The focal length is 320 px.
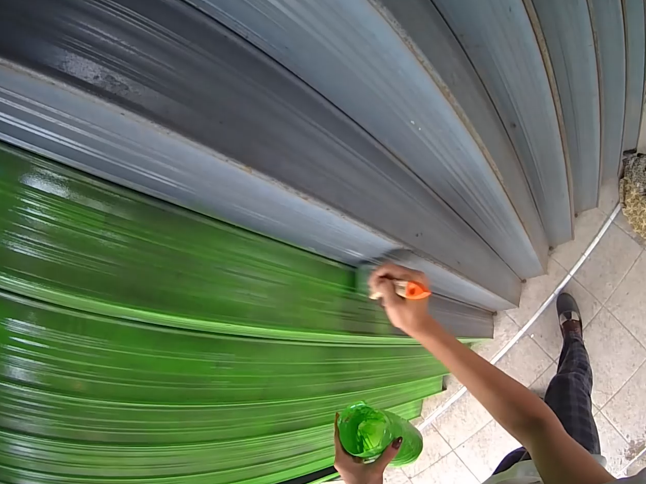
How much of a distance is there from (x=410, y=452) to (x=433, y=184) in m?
0.427

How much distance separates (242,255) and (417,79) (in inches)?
10.84

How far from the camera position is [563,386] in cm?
52.9

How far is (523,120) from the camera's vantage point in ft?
1.453

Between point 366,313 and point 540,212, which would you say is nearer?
point 366,313

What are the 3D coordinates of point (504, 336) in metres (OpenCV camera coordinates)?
(0.707, 0.377, 1.067)

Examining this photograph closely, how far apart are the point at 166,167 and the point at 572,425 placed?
741 mm

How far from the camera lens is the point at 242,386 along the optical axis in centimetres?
45.7

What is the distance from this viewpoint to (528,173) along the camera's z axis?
0.588 m

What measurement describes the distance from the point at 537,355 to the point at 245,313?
3.734ft

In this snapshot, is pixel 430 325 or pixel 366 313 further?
pixel 366 313

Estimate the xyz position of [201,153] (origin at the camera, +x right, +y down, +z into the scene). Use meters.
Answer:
(-0.097, -0.069, 0.231)

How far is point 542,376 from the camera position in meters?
0.935

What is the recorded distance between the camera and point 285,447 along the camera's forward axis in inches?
28.31

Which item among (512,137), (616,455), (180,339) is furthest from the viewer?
(616,455)

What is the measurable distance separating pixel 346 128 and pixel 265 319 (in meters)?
0.250

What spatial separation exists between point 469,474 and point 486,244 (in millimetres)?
1029

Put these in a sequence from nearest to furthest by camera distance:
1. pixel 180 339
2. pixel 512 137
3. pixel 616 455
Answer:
pixel 180 339 → pixel 512 137 → pixel 616 455

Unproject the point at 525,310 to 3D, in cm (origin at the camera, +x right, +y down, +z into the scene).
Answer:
(78.3, 26.5, 103.8)

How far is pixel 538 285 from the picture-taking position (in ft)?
3.352

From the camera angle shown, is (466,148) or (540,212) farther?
(540,212)

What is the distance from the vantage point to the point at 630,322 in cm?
72.9

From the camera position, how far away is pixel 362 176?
36.2cm
